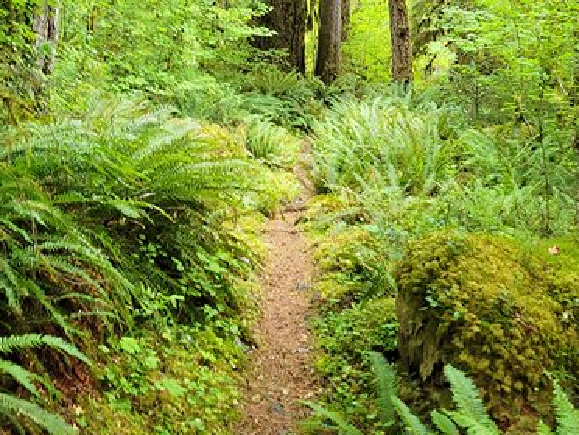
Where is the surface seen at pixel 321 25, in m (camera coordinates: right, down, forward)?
(0.83, -5.05, 16.66)

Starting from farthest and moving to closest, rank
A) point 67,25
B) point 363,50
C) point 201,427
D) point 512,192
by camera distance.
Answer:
point 363,50 > point 67,25 > point 512,192 > point 201,427

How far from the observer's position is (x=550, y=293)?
4498 millimetres

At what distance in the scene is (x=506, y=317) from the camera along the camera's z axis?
14.0 feet

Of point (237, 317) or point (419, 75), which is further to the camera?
point (419, 75)

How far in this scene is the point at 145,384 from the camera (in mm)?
4177

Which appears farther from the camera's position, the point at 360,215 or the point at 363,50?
the point at 363,50

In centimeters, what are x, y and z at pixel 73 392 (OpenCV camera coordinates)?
(-123, 98, 373)

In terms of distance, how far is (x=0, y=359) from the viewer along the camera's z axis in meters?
3.32

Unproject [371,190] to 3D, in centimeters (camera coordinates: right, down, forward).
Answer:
(100, -34, 805)

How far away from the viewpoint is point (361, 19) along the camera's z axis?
19.9 metres

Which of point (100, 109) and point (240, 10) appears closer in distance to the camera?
point (100, 109)

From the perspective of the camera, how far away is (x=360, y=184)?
28.9 feet

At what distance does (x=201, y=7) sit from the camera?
38.3ft

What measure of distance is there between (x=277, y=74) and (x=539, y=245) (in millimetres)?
10889

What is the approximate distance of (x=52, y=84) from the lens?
5522mm

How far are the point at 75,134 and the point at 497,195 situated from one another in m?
4.41

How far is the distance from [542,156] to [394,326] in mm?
2231

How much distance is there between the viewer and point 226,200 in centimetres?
583

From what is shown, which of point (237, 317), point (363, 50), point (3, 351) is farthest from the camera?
point (363, 50)

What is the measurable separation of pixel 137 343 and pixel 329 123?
7.63 m

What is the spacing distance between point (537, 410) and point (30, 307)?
9.86 ft

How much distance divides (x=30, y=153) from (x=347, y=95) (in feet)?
37.0
